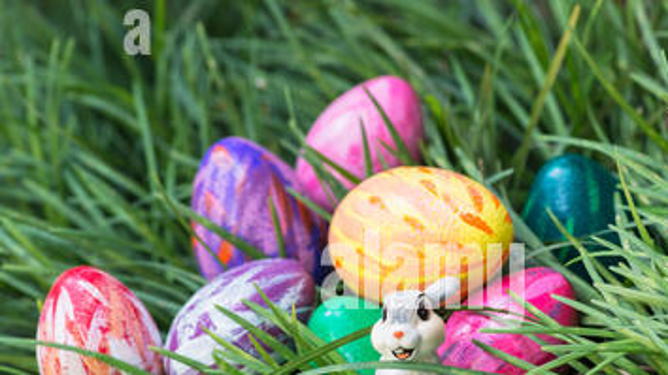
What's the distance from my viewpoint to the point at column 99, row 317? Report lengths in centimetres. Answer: 41.2
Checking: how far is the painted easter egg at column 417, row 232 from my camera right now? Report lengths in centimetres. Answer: 41.0
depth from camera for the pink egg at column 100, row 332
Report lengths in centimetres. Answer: 41.1
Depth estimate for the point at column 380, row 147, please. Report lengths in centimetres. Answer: 47.3
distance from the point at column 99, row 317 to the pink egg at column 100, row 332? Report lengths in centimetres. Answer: 0.5
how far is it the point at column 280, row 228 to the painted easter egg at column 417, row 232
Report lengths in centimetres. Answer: 6.7
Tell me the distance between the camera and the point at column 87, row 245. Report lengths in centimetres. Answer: 48.3
